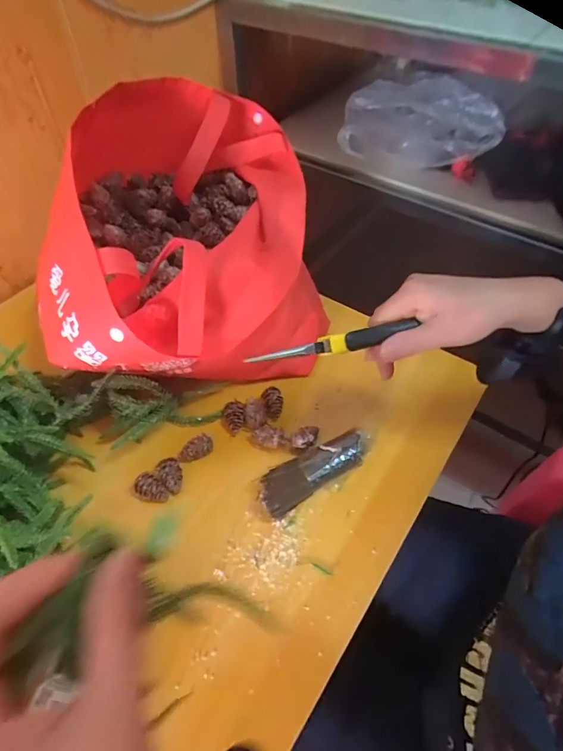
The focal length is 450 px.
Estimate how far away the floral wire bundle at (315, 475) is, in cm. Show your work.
Opposite edges: (262, 503), (363, 433)
Physical span ≈ 12.1 cm
Span in the image = √((363 - 262)² + (503 - 433)²) = 123 px
Depth = focal length × physical span / span in the image = 450 × 12.1 / 123 = 44.3 cm
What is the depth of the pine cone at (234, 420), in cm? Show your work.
Opposite edges: (233, 400), (233, 435)
Physical span ≈ 3.8 cm
Span in the image = 435 - 400 = 35 px
Depth = focal length × physical span / span in the image = 450 × 3.8 / 35 = 48.9 cm
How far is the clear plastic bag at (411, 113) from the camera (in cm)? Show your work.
Opposite edges: (345, 106), (505, 132)
Physical span ≈ 24.7 cm
Span in the image = √((505 - 345)² + (132 - 106)²) = 162 px
Depth = focal length × physical span / span in the image = 450 × 24.7 / 162 = 68.6 cm
